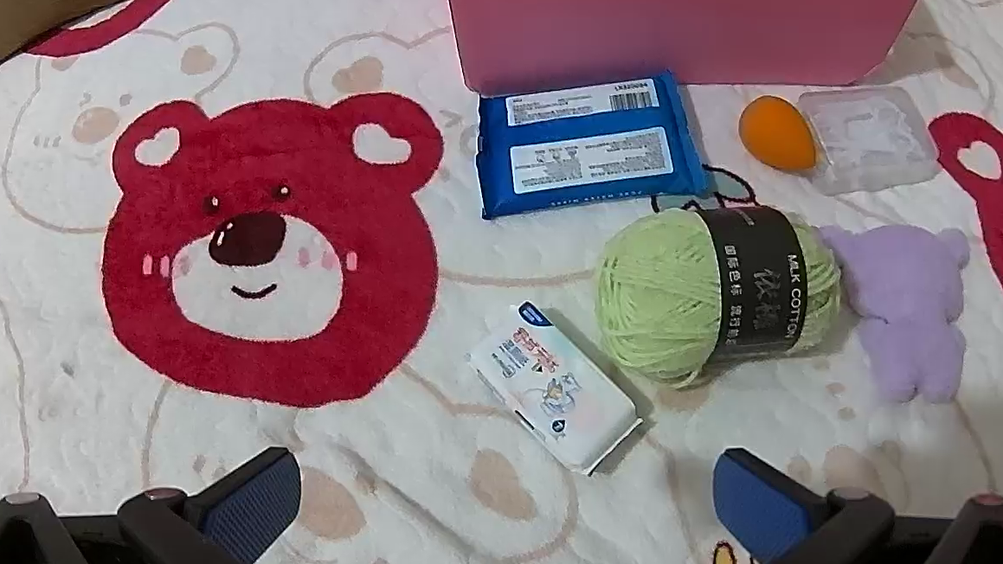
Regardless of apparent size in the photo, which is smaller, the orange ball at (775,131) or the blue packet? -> The orange ball
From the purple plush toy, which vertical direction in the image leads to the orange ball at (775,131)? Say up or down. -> Up
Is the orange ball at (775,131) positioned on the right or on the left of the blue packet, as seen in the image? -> Right
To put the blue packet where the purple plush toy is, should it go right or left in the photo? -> Right
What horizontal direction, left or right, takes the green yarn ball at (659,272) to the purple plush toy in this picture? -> Right
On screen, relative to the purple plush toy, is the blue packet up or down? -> Up
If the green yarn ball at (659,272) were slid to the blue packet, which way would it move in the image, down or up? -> Up
